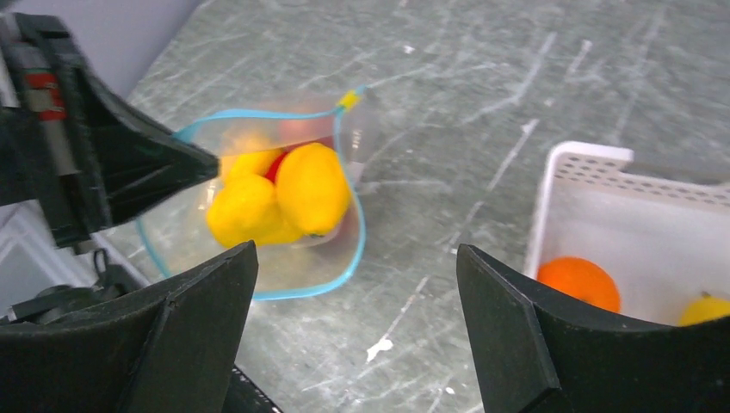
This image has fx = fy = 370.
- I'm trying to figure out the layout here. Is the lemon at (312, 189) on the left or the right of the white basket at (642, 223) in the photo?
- Left.
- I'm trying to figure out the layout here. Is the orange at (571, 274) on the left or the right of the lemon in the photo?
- Right.
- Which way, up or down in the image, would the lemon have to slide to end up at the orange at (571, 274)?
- Down.
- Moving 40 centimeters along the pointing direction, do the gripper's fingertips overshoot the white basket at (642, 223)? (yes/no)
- Yes.
